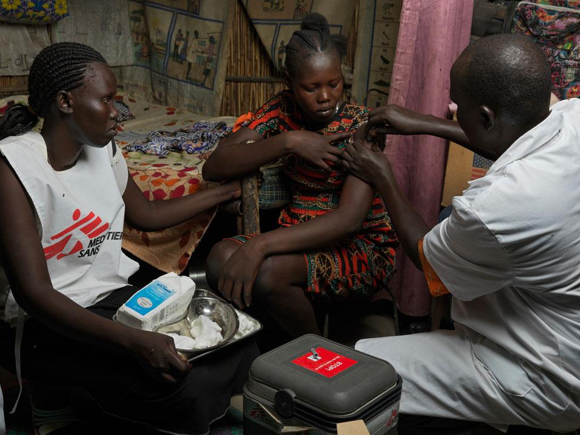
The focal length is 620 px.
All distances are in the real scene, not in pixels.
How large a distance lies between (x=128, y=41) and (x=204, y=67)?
893 mm

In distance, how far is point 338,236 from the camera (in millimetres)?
2124

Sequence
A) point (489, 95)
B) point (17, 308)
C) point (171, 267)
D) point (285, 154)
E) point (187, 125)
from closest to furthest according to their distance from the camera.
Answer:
point (489, 95) < point (17, 308) < point (285, 154) < point (171, 267) < point (187, 125)

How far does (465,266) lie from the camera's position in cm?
144

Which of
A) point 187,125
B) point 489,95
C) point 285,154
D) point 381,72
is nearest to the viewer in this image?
point 489,95

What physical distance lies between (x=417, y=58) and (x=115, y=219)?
139cm

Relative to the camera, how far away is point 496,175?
1362 millimetres

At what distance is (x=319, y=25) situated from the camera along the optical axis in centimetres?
219

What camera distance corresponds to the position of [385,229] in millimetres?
2357

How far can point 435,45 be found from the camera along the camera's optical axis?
246 centimetres

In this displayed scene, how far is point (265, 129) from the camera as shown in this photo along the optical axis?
2.41 m

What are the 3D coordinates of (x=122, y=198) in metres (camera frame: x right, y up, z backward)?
(-0.58, 0.07, -2.14)

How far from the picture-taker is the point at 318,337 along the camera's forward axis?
1.66m

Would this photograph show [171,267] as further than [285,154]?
Yes

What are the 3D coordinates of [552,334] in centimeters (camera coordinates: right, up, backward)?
(61, -27, -143)

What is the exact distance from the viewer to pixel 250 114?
101 inches

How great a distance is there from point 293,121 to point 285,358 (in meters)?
1.11

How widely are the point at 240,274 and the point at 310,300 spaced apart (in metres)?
0.39

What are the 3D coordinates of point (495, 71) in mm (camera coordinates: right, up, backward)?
(457, 325, -1368)

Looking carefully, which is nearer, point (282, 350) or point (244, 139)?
point (282, 350)

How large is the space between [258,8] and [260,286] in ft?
7.74

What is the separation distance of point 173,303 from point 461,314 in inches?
32.1
